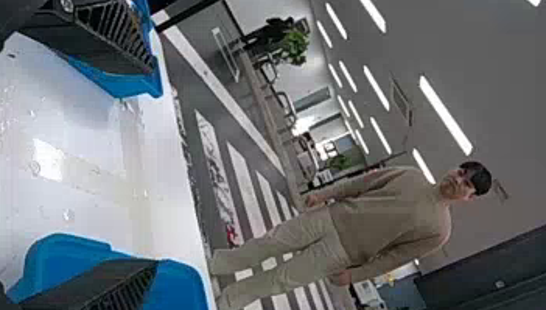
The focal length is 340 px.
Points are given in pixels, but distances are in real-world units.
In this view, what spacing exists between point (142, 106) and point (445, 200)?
1.744 metres

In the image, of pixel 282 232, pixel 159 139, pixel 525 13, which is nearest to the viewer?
pixel 159 139

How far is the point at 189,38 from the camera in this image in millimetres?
4550

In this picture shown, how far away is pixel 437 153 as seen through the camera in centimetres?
546.7

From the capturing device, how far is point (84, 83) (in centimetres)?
53.0

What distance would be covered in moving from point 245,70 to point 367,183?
5.204 meters

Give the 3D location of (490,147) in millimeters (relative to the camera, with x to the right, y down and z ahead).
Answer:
(2416, -87, 3686)

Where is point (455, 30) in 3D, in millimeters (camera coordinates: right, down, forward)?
(1846, -1264, 3410)

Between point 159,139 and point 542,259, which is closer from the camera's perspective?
point 159,139

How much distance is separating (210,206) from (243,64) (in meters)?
4.503

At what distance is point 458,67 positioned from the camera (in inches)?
143.94

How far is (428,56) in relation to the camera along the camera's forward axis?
4.253 metres

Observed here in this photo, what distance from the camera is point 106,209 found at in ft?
1.474

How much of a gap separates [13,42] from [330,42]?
21.869 feet

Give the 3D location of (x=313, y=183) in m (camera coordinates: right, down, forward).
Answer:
(0.859, 0.598, 7.169)

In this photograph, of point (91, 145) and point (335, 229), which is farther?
point (335, 229)

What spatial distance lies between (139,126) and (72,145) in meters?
0.190

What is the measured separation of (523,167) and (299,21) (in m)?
4.654

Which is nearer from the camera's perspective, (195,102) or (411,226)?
(411,226)

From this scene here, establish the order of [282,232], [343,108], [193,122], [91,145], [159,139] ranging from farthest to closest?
1. [343,108]
2. [193,122]
3. [282,232]
4. [159,139]
5. [91,145]

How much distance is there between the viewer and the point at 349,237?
1.922m

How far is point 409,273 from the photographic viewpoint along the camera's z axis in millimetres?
9751

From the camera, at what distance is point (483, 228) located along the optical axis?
16.158 ft
